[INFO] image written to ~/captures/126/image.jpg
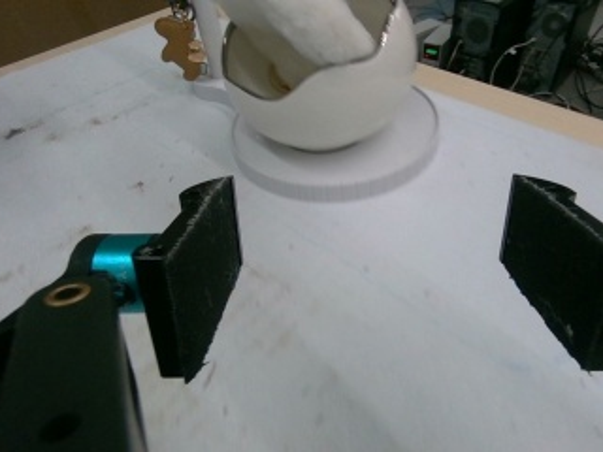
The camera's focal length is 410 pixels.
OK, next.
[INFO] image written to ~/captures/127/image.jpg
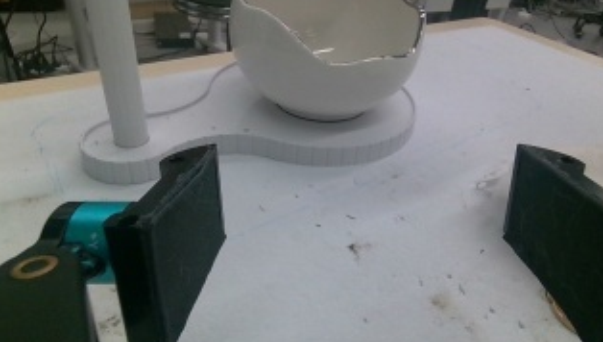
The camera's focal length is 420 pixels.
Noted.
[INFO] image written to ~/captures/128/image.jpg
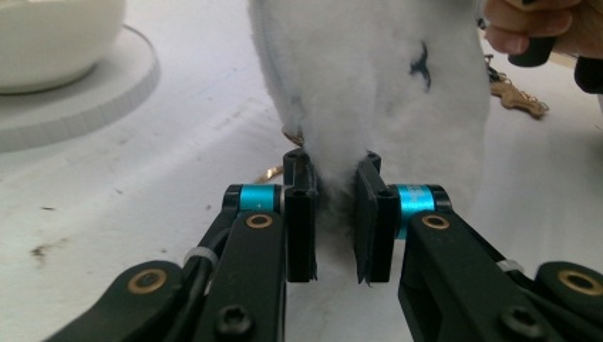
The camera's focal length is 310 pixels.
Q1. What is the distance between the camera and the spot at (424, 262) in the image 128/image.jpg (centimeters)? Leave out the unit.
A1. 6.6

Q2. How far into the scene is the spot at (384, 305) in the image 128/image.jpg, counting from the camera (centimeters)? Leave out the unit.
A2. 14.0

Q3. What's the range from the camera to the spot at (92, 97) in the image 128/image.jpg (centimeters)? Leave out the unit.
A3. 19.7

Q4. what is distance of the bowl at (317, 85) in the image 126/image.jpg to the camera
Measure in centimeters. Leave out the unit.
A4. 23.4

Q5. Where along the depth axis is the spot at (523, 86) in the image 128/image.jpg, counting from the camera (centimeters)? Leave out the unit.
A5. 33.9

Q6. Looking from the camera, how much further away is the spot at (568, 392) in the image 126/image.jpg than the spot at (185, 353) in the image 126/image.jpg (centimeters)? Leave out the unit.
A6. 9.7

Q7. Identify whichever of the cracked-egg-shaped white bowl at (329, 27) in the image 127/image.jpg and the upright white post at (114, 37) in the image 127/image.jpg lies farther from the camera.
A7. cracked-egg-shaped white bowl

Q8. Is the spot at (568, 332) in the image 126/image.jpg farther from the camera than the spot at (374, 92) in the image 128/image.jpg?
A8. no

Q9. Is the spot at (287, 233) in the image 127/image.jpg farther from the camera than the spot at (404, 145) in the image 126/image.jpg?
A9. no

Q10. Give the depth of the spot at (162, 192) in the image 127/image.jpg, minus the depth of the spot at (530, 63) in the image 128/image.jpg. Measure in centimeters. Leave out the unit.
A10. -12.5

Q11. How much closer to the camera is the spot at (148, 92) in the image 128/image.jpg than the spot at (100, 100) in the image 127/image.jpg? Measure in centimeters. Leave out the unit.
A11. 10.6

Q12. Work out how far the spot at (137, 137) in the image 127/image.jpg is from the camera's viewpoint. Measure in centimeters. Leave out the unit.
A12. 26.0

